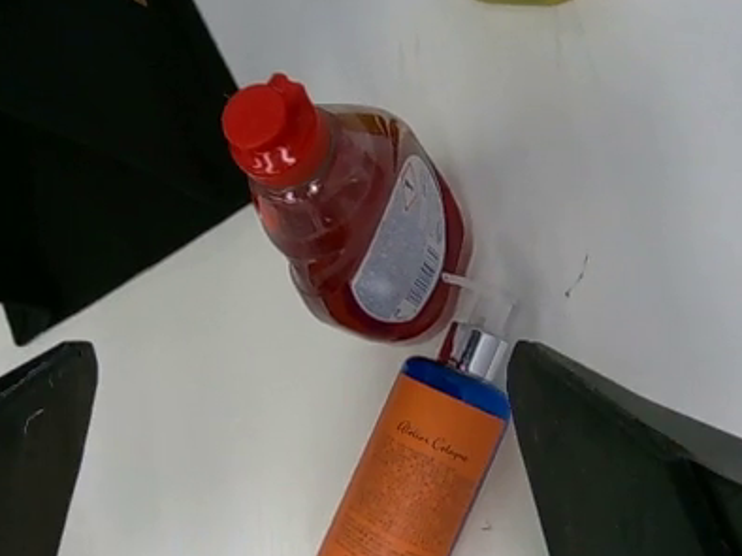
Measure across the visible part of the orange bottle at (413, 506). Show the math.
True span: about 5.3 cm
Edges: (352, 479), (462, 528)
Span in pixels = sqrt((462 - 352)^2 + (528 - 479)^2) = 120 px
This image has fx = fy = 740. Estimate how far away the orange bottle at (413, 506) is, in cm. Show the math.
Distance = focal length * true span / span in pixels = 740 * 5.3 / 120 = 32.7 cm
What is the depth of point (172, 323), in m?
0.45
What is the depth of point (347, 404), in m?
0.40
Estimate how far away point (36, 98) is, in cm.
31.6
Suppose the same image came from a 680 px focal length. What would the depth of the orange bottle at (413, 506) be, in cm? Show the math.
Distance = focal length * true span / span in pixels = 680 * 5.3 / 120 = 30.0 cm
